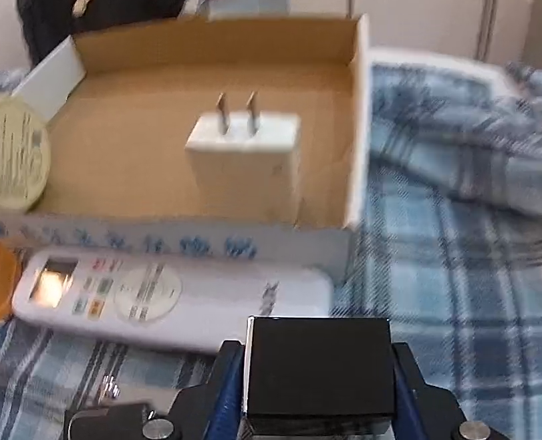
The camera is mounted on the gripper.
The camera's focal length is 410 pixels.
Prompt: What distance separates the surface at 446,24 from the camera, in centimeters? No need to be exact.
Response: 132 cm

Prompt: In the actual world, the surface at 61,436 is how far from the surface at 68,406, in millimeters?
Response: 13 mm

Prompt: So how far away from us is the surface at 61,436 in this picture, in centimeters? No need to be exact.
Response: 13 cm

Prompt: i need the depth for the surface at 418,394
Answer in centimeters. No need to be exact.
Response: 9 cm

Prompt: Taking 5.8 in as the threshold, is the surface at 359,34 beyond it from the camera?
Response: yes

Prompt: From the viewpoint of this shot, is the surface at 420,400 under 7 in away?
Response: yes

